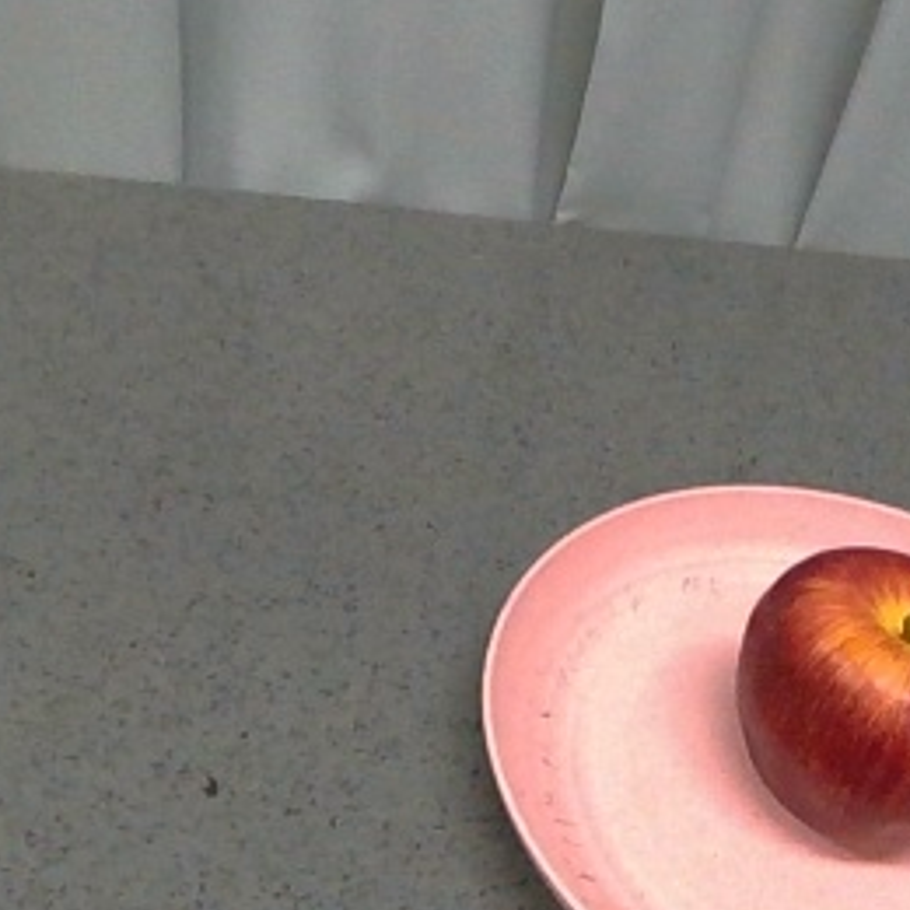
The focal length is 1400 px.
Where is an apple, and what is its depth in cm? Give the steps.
Location: (883, 673)
Endpoints: (882, 551), (882, 852)
Size in pixels = 852 - 551 = 301 px
True size ≈ 8.5 cm
Depth = focal length · true size / size in pixels = 1400 · 8.5 / 301 = 39.5 cm
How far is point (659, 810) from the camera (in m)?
0.42
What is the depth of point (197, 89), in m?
0.74
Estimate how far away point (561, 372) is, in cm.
62.6
